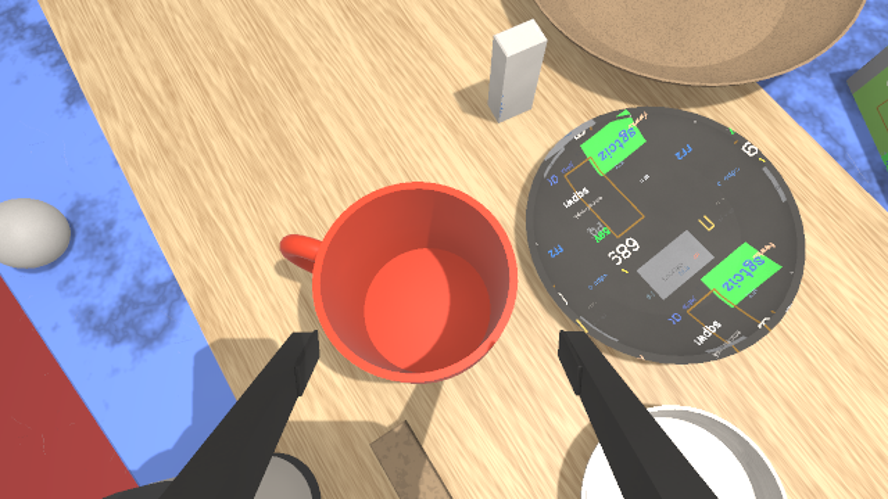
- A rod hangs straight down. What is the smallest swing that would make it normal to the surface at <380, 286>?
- 1°
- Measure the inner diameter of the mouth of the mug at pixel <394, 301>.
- 7.9 centimeters
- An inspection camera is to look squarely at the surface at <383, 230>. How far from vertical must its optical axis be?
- 87°
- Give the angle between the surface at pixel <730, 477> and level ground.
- 0°
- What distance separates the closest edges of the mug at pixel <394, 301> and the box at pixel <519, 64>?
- 8.3 centimeters
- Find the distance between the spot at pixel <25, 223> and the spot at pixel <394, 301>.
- 20.1 centimeters
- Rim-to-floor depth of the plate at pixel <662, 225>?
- 1.2 centimeters
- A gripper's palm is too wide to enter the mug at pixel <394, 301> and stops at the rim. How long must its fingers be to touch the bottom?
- 7.5 centimeters
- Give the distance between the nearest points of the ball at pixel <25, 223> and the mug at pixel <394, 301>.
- 14.0 centimeters
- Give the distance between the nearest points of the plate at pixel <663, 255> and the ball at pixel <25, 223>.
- 26.1 centimeters
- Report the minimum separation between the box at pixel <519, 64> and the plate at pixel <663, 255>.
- 3.2 centimeters
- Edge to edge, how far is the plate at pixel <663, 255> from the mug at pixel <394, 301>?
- 2.2 centimeters
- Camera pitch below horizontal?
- 73°
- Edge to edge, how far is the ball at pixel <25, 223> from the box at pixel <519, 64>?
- 25.8 centimeters
